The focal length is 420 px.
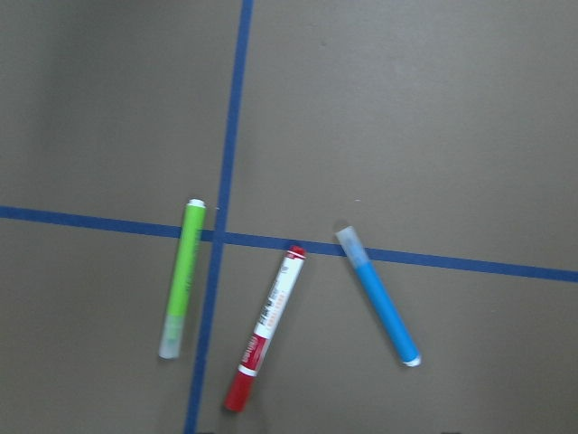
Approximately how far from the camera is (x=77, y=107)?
1.198ft

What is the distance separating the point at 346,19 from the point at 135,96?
0.206m

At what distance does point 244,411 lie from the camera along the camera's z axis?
14.04 inches

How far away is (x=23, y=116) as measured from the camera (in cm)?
36.1

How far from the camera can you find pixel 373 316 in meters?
0.371

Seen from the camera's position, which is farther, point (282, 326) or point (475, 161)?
point (475, 161)

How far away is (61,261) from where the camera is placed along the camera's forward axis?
0.355m

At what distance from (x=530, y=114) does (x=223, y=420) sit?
15.62 inches

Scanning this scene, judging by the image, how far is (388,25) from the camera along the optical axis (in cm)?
39.3

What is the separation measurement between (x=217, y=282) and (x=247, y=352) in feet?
0.211

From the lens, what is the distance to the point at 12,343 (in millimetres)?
347

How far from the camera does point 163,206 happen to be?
36.5 centimetres

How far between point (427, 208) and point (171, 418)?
28.9cm

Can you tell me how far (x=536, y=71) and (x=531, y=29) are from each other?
4.3 cm

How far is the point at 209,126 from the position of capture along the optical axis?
373mm

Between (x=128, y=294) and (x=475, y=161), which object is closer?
(x=128, y=294)

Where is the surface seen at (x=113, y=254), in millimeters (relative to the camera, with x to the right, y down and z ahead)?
(-151, 33, 358)

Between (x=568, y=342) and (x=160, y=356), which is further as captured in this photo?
(x=568, y=342)

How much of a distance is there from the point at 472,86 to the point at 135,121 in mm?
313

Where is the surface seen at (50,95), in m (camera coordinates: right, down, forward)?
(-0.210, -0.105, 0.364)

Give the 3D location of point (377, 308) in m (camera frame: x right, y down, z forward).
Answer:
(0.077, 0.081, 0.361)
